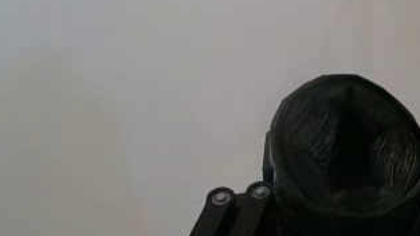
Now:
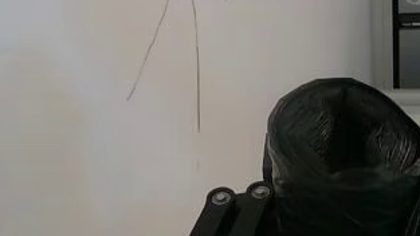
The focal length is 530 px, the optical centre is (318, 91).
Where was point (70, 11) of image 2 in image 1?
[289, 11]
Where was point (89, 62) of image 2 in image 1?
[299, 45]
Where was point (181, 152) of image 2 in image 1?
hidden
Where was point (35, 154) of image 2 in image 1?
[270, 108]
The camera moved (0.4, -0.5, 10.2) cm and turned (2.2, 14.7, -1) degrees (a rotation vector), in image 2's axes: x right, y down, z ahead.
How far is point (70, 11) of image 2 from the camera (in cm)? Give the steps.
In image 1: (289, 11)
Lens distortion: small
Corrected for the turn = (289, 11) rotated by (-2.2, -14.7, 1) degrees = (149, 27)
Disparity in x = 149 - 70 = 79 px
Pixels from centre = 149 - 318 = -169 px
Depth = (focal length * move right - pixels from centre * move ahead) / disparity = (530 * 0.4 - (-169) * 10.2) / 79 = (212 - (-1723.8)) / 79 = 1935.8 / 79 = 24.5 cm
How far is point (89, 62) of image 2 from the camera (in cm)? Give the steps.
In image 1: (299, 45)
Lens distortion: small
Corrected for the turn = (299, 45) rotated by (-2.2, -14.7, 1) degrees = (159, 62)
Disparity in x = 159 - 89 = 70 px
Pixels from centre = 159 - 318 = -159 px
Depth = (focal length * move right - pixels from centre * move ahead) / disparity = (530 * 0.4 - (-159) * 10.2) / 70 = (212 - (-1621.8)) / 70 = 1833.8 / 70 = 26.2 cm
